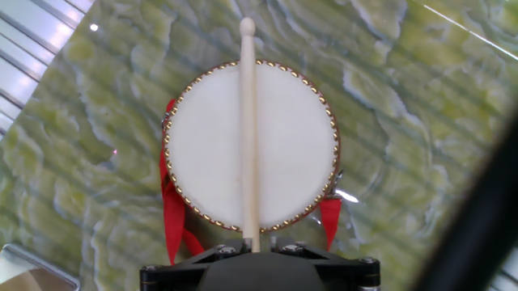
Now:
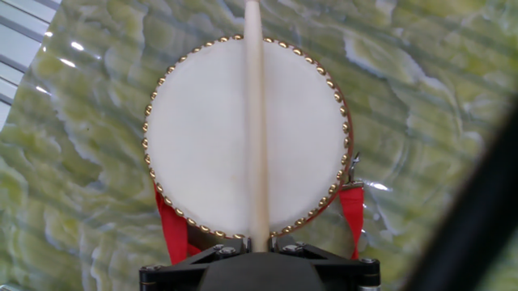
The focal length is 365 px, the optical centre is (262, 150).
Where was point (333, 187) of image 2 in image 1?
[319, 197]
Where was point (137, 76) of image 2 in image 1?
[158, 74]
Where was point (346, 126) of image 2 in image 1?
[336, 149]
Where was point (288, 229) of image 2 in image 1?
[276, 227]
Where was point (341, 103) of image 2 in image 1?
[334, 130]
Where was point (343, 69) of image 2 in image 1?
[339, 96]
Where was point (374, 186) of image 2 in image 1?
[350, 199]
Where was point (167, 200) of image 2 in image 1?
[179, 190]
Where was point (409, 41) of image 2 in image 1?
[398, 81]
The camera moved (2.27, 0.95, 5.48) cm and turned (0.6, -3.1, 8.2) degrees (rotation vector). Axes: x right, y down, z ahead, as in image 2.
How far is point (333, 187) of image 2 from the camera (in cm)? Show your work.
Match in image 1: (319, 197)
Lens distortion: small
With the camera's turn undone = (319, 197) rotated by (-0.6, 3.1, -8.2) degrees = (346, 191)
Shift in x = 346 − 333 = 13 px
Pixels from centre = 346 − 262 = 84 px
Depth = (focal length × move right − pixels from centre × move ahead) ÷ shift = (365 × 2.27 − 84 × 5.48) ÷ 13 = (828.55 − 460.32) ÷ 13 = 368.23 ÷ 13 = 28.3 cm
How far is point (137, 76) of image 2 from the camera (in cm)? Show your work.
Match in image 1: (158, 74)
Lens distortion: small
With the camera's turn undone = (158, 74) rotated by (-0.6, 3.1, -8.2) degrees = (170, 93)
Shift in x = 170 − 137 = 33 px
Pixels from centre = 170 − 262 = -92 px
Depth = (focal length × move right − pixels from centre × move ahead) ÷ shift = (365 × 2.27 − (-92) × 5.48) ÷ 33 = (828.55 − (-504.16)) ÷ 33 = 1332.71 ÷ 33 = 40.4 cm
